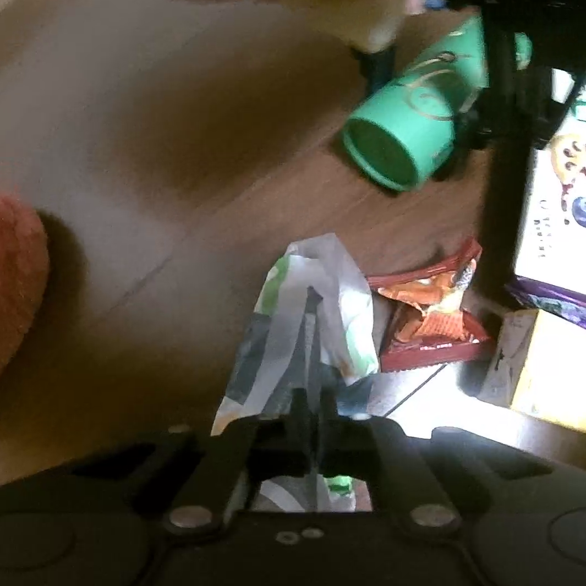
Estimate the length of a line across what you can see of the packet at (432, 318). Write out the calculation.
True size: about 4.7 cm
Edges: (425, 268), (439, 363)
Size in pixels = sqrt((439 - 425)^2 + (363 - 268)^2) = 96 px
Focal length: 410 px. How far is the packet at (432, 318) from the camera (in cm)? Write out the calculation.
Distance = focal length * true size / size in pixels = 410 * 4.7 / 96 = 20.1 cm
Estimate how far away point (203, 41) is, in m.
0.25
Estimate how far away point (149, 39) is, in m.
0.26
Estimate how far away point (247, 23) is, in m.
0.25
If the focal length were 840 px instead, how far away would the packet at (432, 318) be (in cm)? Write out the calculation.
Distance = focal length * true size / size in pixels = 840 * 4.7 / 96 = 41.1 cm
